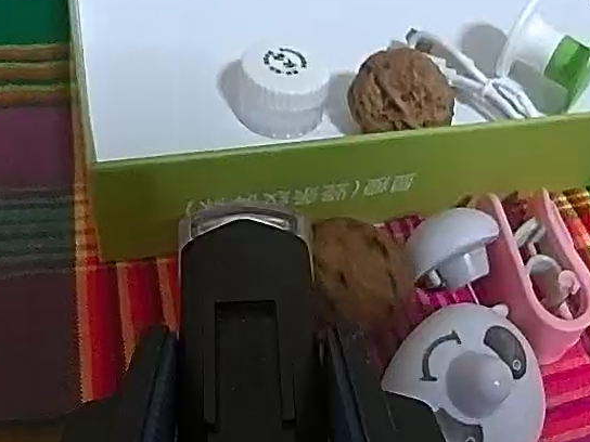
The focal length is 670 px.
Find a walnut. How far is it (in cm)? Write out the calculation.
Position in the image: (400, 100)
Edge pixels: (348, 92), (450, 82)
Apparent size = sqrt((450 - 348)^2 + (92 - 82)^2) = 102 px
True size ≈ 3.0 cm
Distance = focal length * true size / apparent size = 670 * 3.0 / 102 = 19.7 cm
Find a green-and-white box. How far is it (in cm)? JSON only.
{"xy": [357, 186], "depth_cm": 16.4}
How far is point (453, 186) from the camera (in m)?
0.17
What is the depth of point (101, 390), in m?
0.14
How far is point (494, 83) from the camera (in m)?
0.22
